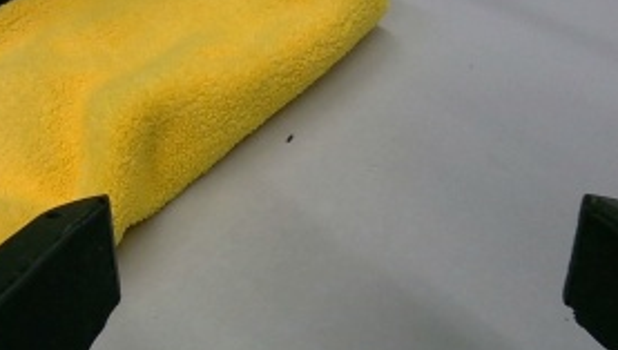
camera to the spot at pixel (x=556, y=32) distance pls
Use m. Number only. 0.197
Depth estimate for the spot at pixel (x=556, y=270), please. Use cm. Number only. 14.2
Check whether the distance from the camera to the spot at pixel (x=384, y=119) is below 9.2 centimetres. nope
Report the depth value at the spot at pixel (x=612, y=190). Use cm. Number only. 15.4
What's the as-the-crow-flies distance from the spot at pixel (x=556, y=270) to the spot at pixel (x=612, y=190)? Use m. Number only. 0.035
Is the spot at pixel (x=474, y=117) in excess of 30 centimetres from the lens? nope
